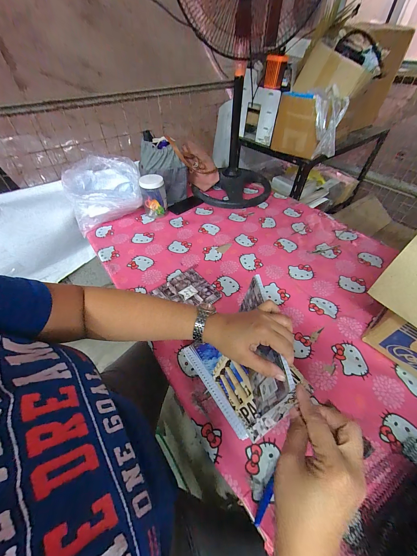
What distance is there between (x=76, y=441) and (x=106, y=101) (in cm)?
102.3

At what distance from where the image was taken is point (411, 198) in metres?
1.396

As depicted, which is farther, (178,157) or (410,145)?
(410,145)

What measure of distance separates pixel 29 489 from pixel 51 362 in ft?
0.355

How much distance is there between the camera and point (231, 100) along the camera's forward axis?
3.364ft

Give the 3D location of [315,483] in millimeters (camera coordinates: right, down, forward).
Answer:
(95, 182, 192)

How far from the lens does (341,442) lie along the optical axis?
216 millimetres

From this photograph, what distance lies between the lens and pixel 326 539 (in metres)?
0.177

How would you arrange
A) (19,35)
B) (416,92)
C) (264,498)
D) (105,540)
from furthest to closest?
1. (416,92)
2. (19,35)
3. (264,498)
4. (105,540)

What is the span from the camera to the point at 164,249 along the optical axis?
2.665 ft

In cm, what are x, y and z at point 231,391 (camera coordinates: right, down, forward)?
(4.2, 20.6, 39.3)

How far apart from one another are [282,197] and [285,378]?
3.281 feet

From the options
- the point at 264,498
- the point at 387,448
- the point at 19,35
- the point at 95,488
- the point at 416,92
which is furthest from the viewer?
the point at 416,92

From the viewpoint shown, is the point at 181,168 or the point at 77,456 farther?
the point at 181,168

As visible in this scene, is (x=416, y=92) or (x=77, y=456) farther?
(x=416, y=92)

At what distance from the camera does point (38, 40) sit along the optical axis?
0.809 metres

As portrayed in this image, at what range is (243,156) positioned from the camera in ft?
4.497

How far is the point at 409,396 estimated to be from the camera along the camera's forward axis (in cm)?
47.6

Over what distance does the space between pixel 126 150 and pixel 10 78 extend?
1.349 feet

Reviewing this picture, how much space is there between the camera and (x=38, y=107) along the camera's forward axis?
698 millimetres

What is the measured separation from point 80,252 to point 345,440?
3.704 feet

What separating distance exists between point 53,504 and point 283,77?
4.891 ft

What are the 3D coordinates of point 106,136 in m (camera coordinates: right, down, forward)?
(-0.408, -0.566, 0.867)
